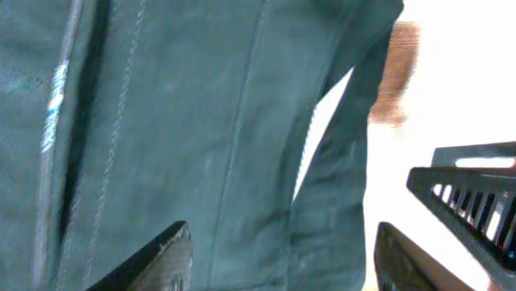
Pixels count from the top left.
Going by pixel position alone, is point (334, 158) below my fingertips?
No
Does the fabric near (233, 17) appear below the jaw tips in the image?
No
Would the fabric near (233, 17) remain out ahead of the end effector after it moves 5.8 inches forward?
No
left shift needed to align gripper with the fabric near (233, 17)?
Yes
